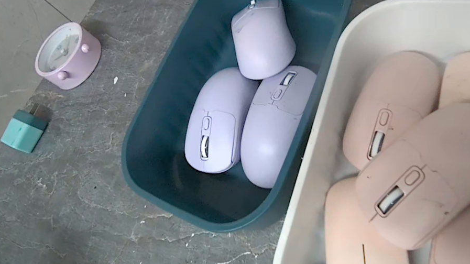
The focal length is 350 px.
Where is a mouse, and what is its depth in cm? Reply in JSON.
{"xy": [397, 97], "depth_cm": 27.1}
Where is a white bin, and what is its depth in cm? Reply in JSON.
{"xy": [442, 27], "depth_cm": 27.0}
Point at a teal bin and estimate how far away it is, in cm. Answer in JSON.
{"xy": [219, 202], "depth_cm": 32.8}
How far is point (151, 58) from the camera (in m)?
0.452
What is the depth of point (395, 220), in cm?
22.3
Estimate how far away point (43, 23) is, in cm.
57.3
